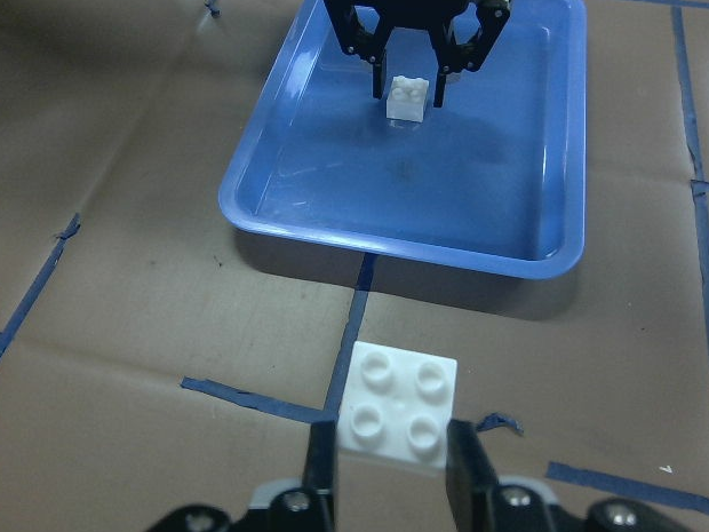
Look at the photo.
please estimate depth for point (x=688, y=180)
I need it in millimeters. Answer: Depth: 423 mm.
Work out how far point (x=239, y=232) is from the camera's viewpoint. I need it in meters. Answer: 0.414 m.
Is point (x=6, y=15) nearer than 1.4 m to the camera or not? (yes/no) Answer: yes
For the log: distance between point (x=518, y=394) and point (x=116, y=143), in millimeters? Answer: About 392 mm, straight-line.
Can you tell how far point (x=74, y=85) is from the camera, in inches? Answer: Estimated at 20.3 in.
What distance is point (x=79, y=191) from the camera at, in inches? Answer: I'd say 17.5 in.
